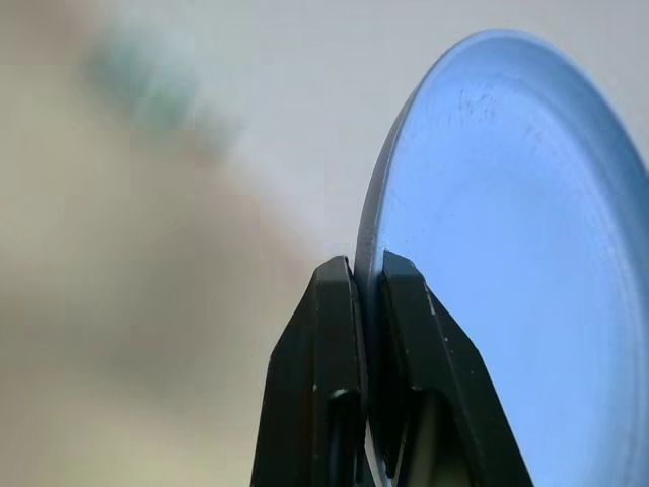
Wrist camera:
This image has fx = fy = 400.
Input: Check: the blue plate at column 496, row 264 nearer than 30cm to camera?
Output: yes
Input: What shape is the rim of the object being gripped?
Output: Its rim is round, though it looks like an oval from this angle.
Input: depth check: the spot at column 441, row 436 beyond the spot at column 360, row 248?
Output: no
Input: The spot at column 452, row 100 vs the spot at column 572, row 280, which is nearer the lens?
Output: spot at column 452, row 100
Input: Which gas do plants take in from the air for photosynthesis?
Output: Carbon dioxide
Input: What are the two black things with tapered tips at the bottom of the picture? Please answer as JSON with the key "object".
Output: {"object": "gripper jaws"}
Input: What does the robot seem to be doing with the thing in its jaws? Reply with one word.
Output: Holding
